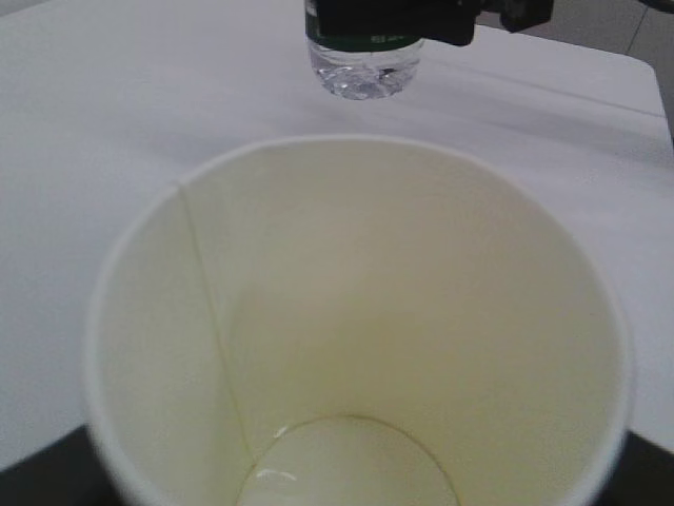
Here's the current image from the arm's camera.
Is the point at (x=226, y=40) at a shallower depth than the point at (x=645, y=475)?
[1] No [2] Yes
1
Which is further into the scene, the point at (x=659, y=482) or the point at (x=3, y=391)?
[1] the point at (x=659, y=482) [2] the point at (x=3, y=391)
2
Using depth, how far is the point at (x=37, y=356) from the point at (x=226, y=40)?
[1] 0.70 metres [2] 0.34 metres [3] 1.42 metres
2
